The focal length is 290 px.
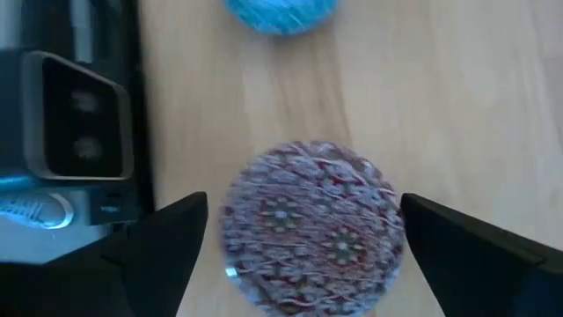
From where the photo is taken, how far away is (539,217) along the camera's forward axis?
0.424 feet

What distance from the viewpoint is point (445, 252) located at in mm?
83

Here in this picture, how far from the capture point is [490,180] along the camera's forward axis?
132 millimetres

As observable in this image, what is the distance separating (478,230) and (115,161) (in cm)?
13.1

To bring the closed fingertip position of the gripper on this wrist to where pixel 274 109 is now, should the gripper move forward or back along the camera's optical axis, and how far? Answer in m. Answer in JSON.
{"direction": "forward", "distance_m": 0.031}

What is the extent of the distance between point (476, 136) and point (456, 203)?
0.03 meters

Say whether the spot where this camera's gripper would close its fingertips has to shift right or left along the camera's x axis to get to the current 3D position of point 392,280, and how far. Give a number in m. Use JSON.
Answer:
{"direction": "right", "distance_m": 0.027}

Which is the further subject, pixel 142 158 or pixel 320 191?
pixel 142 158

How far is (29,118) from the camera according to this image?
8.7 centimetres

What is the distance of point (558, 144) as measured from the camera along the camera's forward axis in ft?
0.43

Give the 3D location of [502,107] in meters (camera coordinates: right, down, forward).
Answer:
(0.105, -0.024, 0.134)

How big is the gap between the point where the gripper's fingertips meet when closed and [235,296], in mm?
62

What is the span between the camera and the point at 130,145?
0.427ft

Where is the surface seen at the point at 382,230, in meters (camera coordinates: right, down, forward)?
(0.034, 0.024, 0.095)

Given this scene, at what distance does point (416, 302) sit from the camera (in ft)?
0.42

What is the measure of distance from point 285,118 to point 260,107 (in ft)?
0.04

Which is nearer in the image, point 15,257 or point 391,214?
point 391,214

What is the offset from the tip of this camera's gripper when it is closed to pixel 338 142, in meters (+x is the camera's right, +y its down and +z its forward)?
(0.017, -0.026, 0.028)

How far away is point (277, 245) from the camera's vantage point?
97 millimetres

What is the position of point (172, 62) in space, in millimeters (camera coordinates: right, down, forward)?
(-55, -49, 146)

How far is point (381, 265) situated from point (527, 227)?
87mm

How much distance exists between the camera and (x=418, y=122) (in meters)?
0.14

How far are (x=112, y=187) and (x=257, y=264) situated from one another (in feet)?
0.26

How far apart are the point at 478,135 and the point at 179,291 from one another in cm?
14.2
